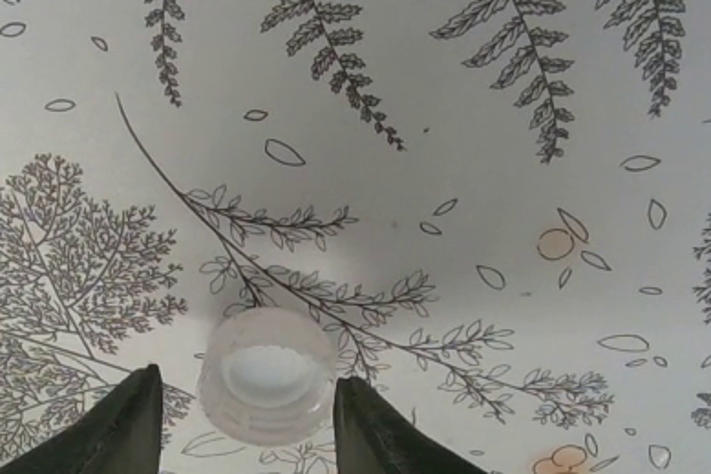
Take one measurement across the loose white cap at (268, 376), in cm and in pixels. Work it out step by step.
True size ≈ 3.0 cm
Edge pixels: (255, 443), (282, 308)
Size in pixels = √((282 - 255)² + (443 - 308)²) = 138 px
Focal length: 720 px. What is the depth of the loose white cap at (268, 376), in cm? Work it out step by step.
Depth = focal length · true size / size in pixels = 720 · 3.0 / 138 = 15.7 cm
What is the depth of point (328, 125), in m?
0.14
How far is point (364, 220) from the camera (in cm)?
14.7
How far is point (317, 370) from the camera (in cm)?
15.4
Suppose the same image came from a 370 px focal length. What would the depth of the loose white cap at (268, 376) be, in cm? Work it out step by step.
Depth = focal length · true size / size in pixels = 370 · 3.0 / 138 = 8.0 cm
